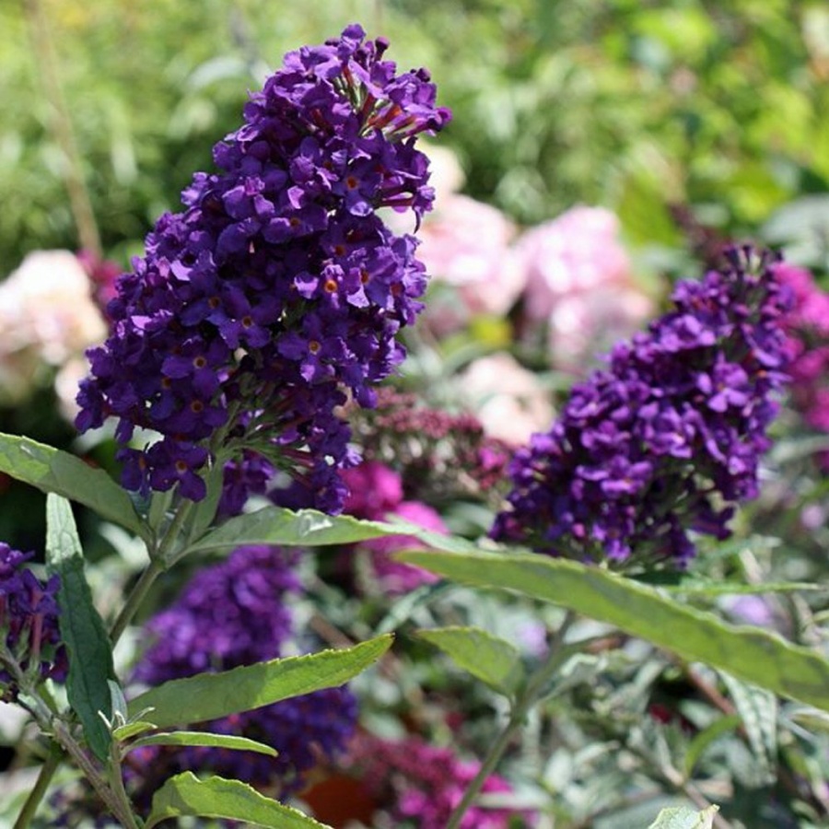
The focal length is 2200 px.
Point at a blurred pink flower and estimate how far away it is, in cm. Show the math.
Position in the image: (464, 252)
Edges: (442, 147), (477, 313)
Size in the image = √((477 − 442)² + (313 − 147)²) = 170 px
Real size ≈ 8.2 cm
Depth = focal length × real size ÷ size in the image = 2200 × 8.2 ÷ 170 = 106.1 cm
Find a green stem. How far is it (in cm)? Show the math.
Position in the image: (135, 599)
Edges: (112, 645), (157, 560)
Size in the image = √((157 − 112)² + (645 − 560)²) = 96 px
Real size ≈ 2.1 cm
Depth = focal length × real size ÷ size in the image = 2200 × 2.1 ÷ 96 = 48.1 cm
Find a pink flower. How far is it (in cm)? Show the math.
Position in the image: (580, 286)
Edges: (569, 211), (582, 373)
Size in the image = √((582 − 569)² + (373 − 211)²) = 163 px
Real size ≈ 8.0 cm
Depth = focal length × real size ÷ size in the image = 2200 × 8.0 ÷ 163 = 108.0 cm
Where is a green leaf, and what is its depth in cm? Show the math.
Position in the image: (79, 627)
Edges: (55, 495), (103, 758)
Size in the image = √((103 − 55)² + (758 − 495)²) = 267 px
Real size ≈ 5.9 cm
Depth = focal length × real size ÷ size in the image = 2200 × 5.9 ÷ 267 = 48.6 cm
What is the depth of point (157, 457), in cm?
47.3
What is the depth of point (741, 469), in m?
0.56
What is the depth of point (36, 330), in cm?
93.8
